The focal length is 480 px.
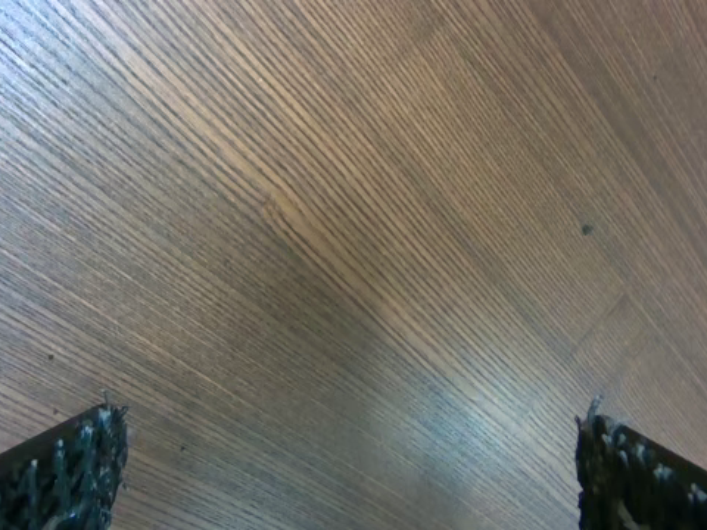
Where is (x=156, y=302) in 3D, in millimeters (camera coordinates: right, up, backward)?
(-67, -13, -163)

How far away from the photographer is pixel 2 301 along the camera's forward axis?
5.78 inches

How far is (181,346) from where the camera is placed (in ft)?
0.555

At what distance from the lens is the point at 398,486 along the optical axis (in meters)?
0.216

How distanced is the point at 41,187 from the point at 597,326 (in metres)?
0.246

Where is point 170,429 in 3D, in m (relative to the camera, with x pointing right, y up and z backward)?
(-0.067, -0.060, -0.173)

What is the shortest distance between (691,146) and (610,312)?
0.095 metres

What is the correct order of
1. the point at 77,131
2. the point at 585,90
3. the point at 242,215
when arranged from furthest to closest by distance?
1. the point at 585,90
2. the point at 242,215
3. the point at 77,131

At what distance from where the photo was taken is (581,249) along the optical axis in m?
0.228

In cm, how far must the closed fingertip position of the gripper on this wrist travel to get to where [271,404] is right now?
9.8

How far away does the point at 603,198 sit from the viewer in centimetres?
22.7

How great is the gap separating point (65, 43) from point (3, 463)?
12.3 centimetres

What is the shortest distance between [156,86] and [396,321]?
12.3 centimetres

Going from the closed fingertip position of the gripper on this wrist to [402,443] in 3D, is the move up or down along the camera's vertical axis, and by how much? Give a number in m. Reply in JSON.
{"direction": "down", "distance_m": 0.046}

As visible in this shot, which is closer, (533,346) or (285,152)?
(285,152)

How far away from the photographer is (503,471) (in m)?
0.237

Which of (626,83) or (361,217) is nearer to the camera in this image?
(361,217)

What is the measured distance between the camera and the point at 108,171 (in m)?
0.150

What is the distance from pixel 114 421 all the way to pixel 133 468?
9.5 centimetres

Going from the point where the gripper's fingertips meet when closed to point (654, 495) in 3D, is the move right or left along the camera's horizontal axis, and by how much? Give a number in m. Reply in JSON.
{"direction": "right", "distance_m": 0.047}

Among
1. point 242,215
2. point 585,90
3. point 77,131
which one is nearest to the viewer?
point 77,131

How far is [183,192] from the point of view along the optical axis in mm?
159

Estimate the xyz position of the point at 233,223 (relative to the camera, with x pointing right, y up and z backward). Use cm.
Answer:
(-4.2, 1.5, -16.7)

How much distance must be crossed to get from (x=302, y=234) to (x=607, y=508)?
12.5 cm

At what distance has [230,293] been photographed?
172 millimetres

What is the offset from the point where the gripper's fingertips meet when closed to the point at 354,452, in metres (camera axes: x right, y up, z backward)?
(0.000, -0.046, -0.109)

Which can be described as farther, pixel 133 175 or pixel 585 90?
pixel 585 90
